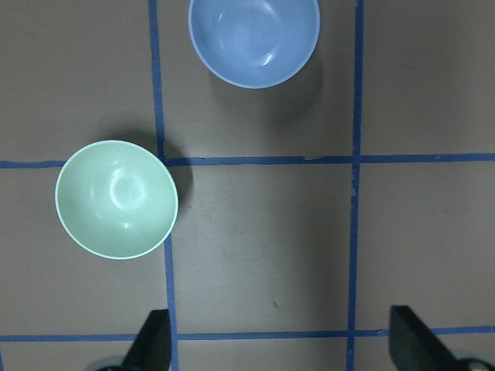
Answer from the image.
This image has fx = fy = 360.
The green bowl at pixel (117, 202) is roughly 135 millimeters across.
